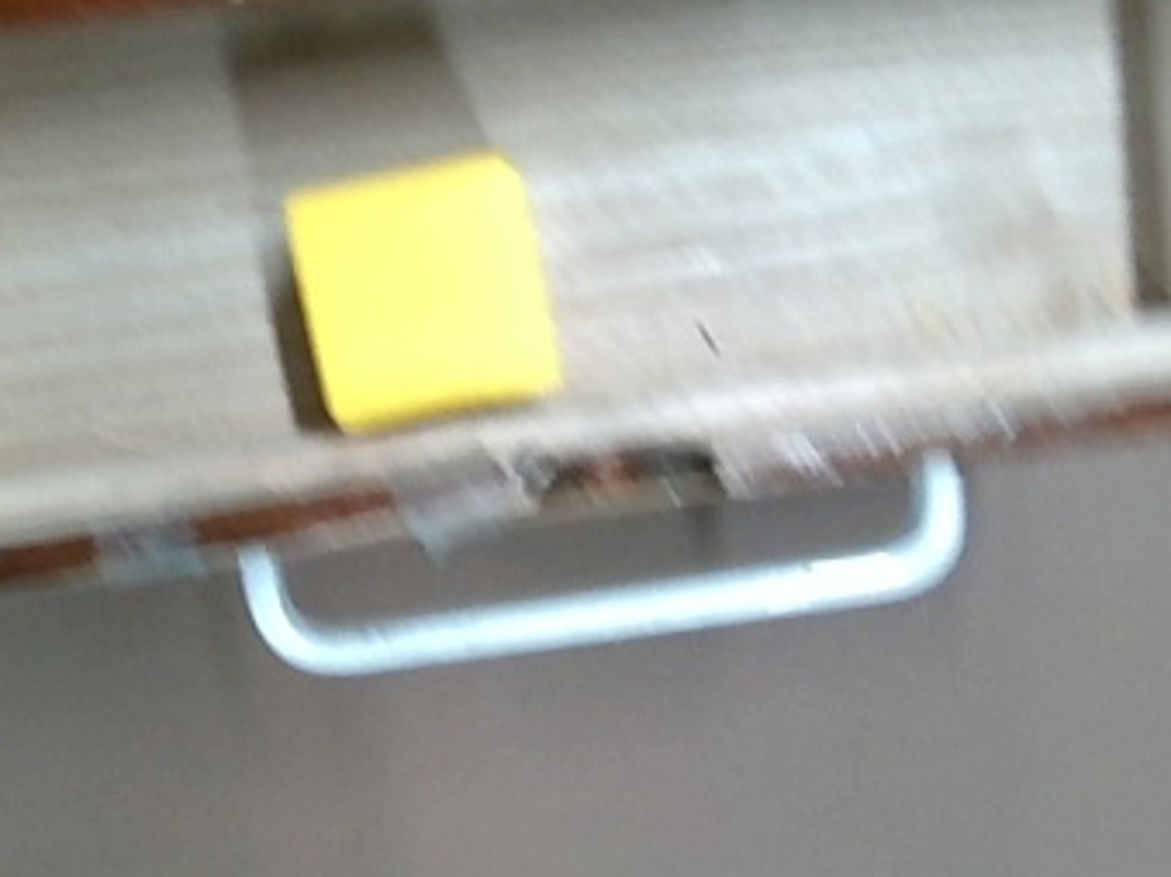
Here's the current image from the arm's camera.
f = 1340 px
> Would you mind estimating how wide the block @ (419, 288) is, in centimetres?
5.2 cm
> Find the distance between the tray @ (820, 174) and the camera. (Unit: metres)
0.335 m
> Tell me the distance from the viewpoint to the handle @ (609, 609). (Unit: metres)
0.349 m
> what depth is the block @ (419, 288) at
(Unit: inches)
11.3 in
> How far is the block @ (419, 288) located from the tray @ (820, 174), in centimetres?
11.4 cm
